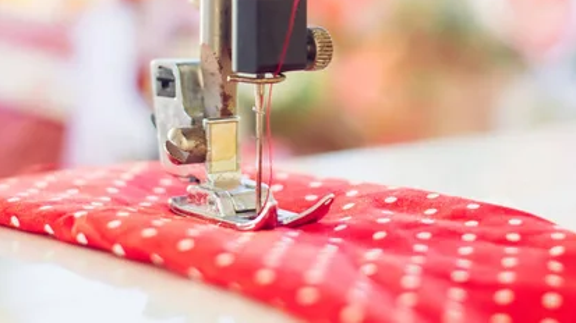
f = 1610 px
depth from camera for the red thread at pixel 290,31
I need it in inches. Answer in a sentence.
The camera sees the red thread at pixel 290,31 at a depth of 12.2 in.
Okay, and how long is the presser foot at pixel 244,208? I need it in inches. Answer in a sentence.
The longest visible dimension of the presser foot at pixel 244,208 is 1.3 in.
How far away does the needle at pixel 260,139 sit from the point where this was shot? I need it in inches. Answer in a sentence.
The needle at pixel 260,139 appears at a camera distance of 12.6 in.
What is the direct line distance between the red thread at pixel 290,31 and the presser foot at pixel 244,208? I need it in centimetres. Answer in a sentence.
A string stretched from the red thread at pixel 290,31 to the presser foot at pixel 244,208 would measure 4.3 cm.
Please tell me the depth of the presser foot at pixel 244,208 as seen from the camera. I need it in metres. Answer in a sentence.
From where the picture was taken, the presser foot at pixel 244,208 is about 0.331 m away.
